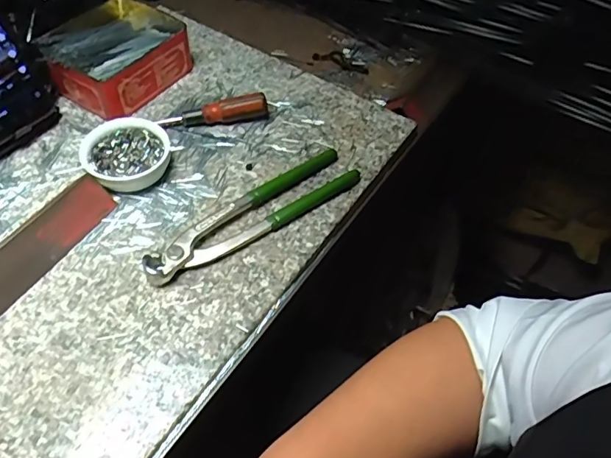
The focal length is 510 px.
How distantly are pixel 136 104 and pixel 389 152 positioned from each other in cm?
25.2

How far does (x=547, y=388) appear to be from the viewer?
28.2 cm

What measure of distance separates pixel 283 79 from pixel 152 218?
8.73 inches

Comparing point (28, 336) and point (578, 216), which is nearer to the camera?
point (28, 336)

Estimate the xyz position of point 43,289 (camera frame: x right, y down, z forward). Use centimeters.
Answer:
(-19.6, 4.5, 38.3)

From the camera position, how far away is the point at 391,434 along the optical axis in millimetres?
293

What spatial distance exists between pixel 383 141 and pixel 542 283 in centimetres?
97.9

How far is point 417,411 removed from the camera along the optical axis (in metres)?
0.300

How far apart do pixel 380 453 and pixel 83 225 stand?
0.939 ft

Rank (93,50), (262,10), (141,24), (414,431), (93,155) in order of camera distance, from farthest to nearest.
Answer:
(262,10) → (141,24) → (93,50) → (93,155) → (414,431)

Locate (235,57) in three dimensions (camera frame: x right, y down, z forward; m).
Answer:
(-0.079, -0.194, 0.580)

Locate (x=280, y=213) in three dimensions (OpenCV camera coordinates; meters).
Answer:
(-0.021, -0.013, 0.426)

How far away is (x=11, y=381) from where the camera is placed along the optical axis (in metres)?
0.339

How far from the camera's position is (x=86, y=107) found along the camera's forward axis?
508 mm

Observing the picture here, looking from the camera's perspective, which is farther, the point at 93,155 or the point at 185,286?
the point at 93,155

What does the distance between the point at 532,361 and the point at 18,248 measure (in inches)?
14.04

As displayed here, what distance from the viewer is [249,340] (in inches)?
14.52

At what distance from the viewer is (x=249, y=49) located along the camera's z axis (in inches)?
23.14

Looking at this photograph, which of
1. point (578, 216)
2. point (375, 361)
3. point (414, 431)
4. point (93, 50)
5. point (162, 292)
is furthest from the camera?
point (578, 216)

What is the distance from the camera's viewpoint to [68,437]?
1.049ft

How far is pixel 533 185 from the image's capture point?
3.485 feet

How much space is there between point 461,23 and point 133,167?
41.9cm

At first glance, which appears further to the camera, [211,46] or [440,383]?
[211,46]
